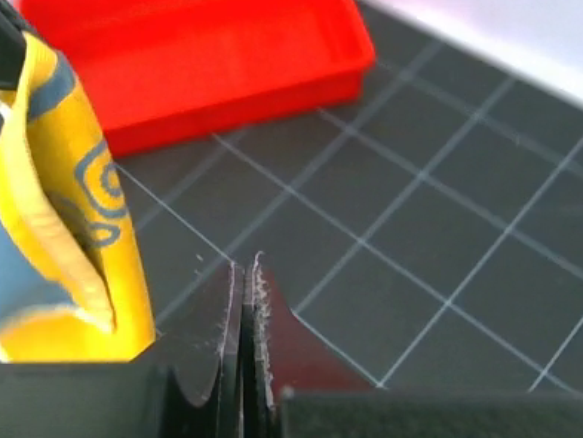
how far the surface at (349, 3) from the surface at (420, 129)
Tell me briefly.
About 17.3 cm, straight-line.

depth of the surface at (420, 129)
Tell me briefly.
Estimated at 69.4 cm.

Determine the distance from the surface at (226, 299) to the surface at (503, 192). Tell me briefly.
Approximately 58.4 cm.

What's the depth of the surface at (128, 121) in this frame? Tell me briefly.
Approximately 65.9 cm.

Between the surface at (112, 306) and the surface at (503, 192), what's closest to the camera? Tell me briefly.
The surface at (112, 306), I think.

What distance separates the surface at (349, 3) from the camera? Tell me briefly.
Looks like 69.5 cm.

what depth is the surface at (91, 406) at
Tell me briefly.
About 3.8 cm.

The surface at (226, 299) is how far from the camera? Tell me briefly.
Maybe 11.5 cm.

